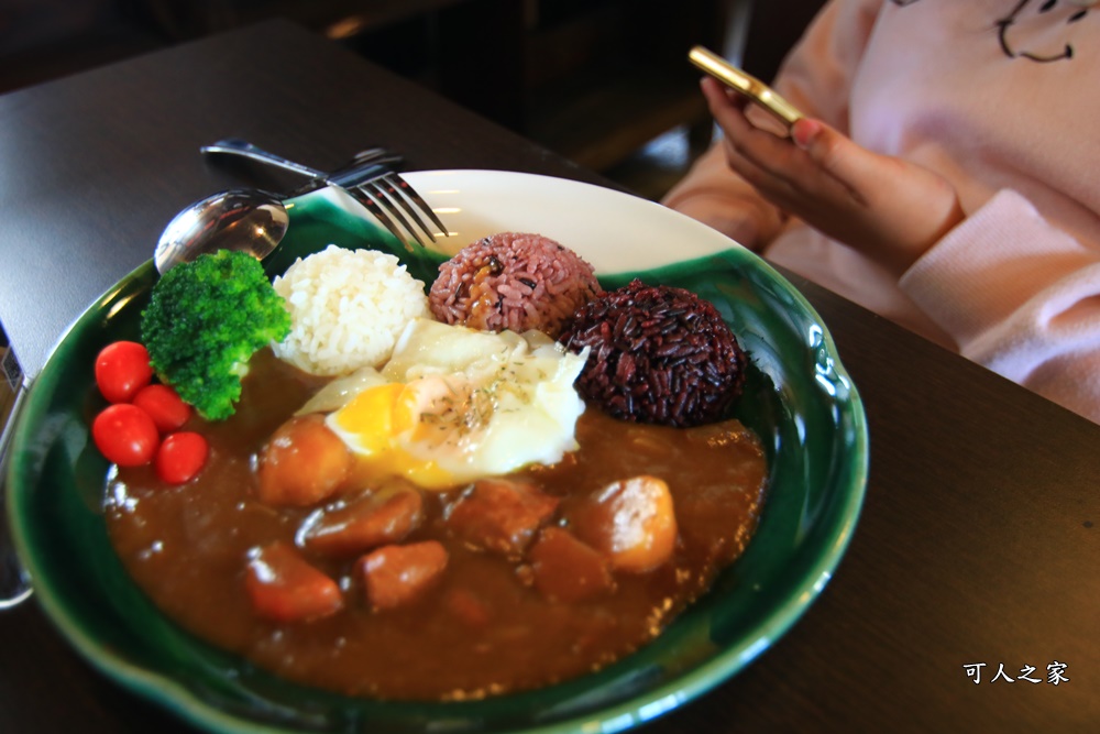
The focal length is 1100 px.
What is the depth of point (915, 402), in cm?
38.4
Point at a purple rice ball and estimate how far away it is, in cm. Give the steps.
Location: (656, 357)
Opposite edges: (565, 326), (744, 383)
Size in the image = √((744 - 565)² + (383 - 326)²) = 188 px
Physical size ≈ 6.4 cm
Depth = focal length · physical size / size in the image = 1100 · 6.4 / 188 = 37.4 cm
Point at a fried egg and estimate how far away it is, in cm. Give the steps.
Location: (459, 404)
Opposite edges: (307, 406), (575, 391)
Size in the image = √((575 - 307)² + (406 - 391)²) = 268 px
Physical size ≈ 9.0 cm
Depth = focal length · physical size / size in the image = 1100 · 9.0 / 268 = 36.9 cm
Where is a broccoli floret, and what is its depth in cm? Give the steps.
Location: (211, 327)
Opposite edges: (185, 400), (238, 252)
Size in the image = √((238 - 185)² + (400 - 252)²) = 157 px
Physical size ≈ 5.3 cm
Depth = focal length · physical size / size in the image = 1100 · 5.3 / 157 = 37.1 cm
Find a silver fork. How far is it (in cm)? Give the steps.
Location: (360, 185)
Opposite edges: (204, 145), (448, 231)
Size in the image = √((448 - 204)² + (231 - 145)²) = 259 px
Physical size ≈ 10.5 cm
Depth = focal length · physical size / size in the image = 1100 · 10.5 / 259 = 44.6 cm
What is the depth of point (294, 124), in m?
0.532
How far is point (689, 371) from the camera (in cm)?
37.0
